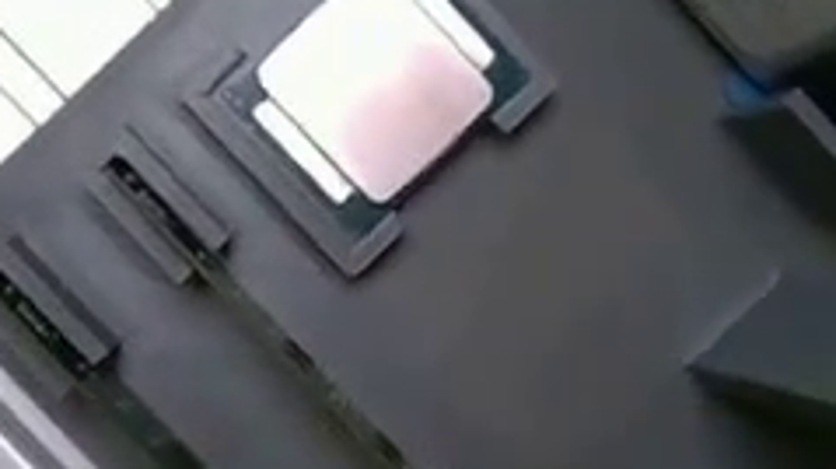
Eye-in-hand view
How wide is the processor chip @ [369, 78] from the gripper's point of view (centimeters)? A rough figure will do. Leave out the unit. 4
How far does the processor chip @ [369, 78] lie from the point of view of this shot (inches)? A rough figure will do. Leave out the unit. 12
